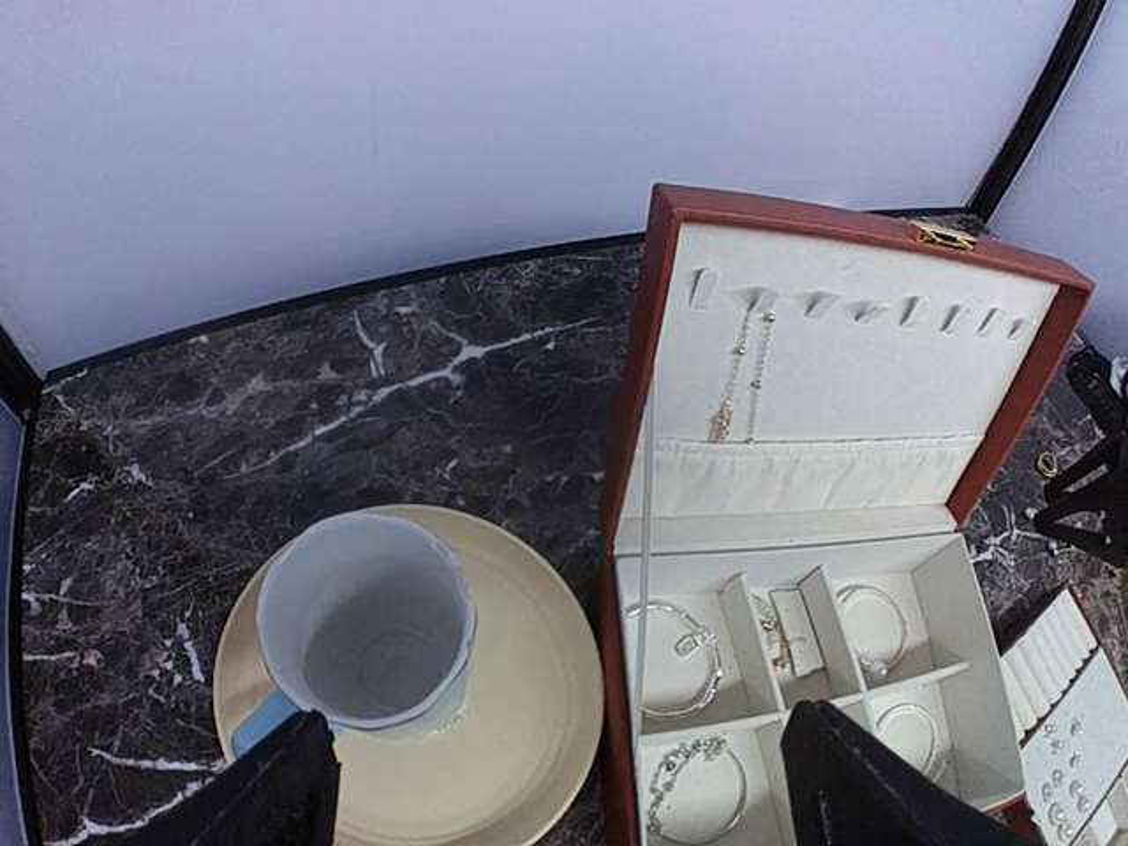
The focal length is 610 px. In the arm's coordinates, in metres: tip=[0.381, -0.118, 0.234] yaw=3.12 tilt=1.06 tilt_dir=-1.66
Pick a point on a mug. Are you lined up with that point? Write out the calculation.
Mug: pixel (365, 617)
Where the gripper would land if lowered vertically: (512, 791)
Gap right in the picture: about -0.074 m
Gap up in the picture: about 0.078 m
Picture right, in the arm's axes = (cos(yaw), sin(yaw)) = (cos(3.12), sin(3.12)) = (-1.000, 0.022)
Picture up, in the arm's axes = (-sin(yaw), cos(yaw)) = (-0.022, -1.000)
Move = gap right * picture right + gap up * picture up = -0.074 * (-1.000, 0.022) + 0.078 * (-0.022, -1.000) = (0.072, -0.080) m
Goal = tip + move = (0.381, -0.118) + (0.072, -0.080) = (0.453, -0.198) m
Distance to move = sqrt(0.072^2 + (-0.080)^2) = 0.108 m
Lined up (within 0.02 m)? 0.108 >= 0.02, so no
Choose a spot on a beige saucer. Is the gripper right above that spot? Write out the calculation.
Beige saucer: pixel (490, 779)
Where the gripper would land if lowered vertically: (512, 791)
Gap right in the picture: about -0.011 m
Gap up in the picture: about 0.006 m
Picture right, in the arm's axes = (cos(yaw), sin(yaw)) = (cos(3.12), sin(3.12)) = (-1.000, 0.022)
Picture up, in the arm's axes = (-sin(yaw), cos(yaw)) = (-0.022, -1.000)
Move = gap right * picture right + gap up * picture up = -0.011 * (-1.000, 0.022) + 0.006 * (-0.022, -1.000) = (0.011, -0.006) m
Goal = tip + move = (0.381, -0.118) + (0.011, -0.006) = (0.392, -0.124) m
Distance to move = sqrt(0.011^2 + (-0.006)^2) = 0.013 m
Lined up (within 0.02 m)? 0.013 < 0.02, so yes
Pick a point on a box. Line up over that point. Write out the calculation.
Box: pixel (836, 378)
Where the gripper would land if lowered vertically: (512, 791)
Gap right in the picture: about 0.136 m
Gap up in the picture: about 0.156 m
Picture right, in the arm's axes = (cos(yaw), sin(yaw)) = (cos(3.12), sin(3.12)) = (-1.000, 0.022)
Picture up, in the arm's axes = (-sin(yaw), cos(yaw)) = (-0.022, -1.000)
Move = gap right * picture right + gap up * picture up = 0.136 * (-1.000, 0.022) + 0.156 * (-0.022, -1.000) = (-0.139, -0.153) m
Goal = tip + move = (0.381, -0.118) + (-0.139, -0.153) = (0.242, -0.271) m
Distance to move = sqrt((-0.139)^2 + (-0.153)^2) = 0.207 m
Lined up already (within 0.02 m)? 0.207 >= 0.02, so no
